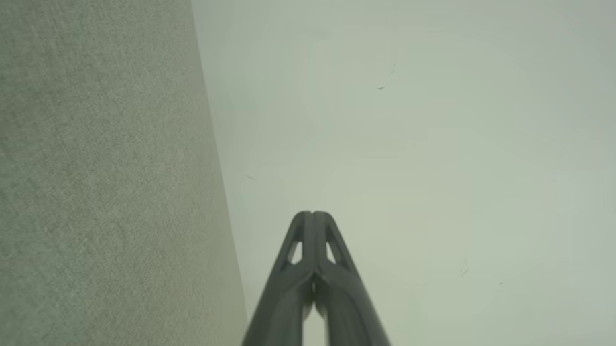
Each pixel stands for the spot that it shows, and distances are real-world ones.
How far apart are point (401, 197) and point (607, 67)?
35.6cm

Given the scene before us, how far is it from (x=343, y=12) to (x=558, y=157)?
16.54 inches

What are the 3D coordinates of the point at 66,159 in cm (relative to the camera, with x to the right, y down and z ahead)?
(-12.3, -0.7, 16.1)

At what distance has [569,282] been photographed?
24.53 inches

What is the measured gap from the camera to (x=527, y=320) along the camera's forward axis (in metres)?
0.660

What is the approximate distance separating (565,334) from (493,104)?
0.561 meters

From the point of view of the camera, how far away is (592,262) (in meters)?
0.601

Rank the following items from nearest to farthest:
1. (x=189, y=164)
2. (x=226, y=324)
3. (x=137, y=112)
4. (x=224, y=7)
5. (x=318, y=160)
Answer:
(x=137, y=112), (x=189, y=164), (x=226, y=324), (x=224, y=7), (x=318, y=160)

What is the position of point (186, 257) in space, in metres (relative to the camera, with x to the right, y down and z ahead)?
(-0.117, 0.081, 0.300)

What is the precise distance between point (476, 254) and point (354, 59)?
1.413 feet

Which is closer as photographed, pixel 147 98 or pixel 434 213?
pixel 147 98

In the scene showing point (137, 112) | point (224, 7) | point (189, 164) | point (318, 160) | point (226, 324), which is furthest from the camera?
point (318, 160)

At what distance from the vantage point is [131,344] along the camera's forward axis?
204 millimetres

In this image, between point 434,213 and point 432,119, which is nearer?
point 432,119

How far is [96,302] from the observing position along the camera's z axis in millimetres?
175

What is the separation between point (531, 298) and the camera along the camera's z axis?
64.1 cm

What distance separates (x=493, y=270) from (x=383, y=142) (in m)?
0.354

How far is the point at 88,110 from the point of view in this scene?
7.09 inches

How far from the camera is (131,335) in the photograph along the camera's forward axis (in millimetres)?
204

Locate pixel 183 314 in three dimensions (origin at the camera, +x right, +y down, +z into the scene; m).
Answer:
(-0.117, 0.134, 0.287)

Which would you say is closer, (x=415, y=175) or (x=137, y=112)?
(x=137, y=112)

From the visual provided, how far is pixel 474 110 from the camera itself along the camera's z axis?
0.514 m

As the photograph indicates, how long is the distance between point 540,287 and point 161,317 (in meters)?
0.716
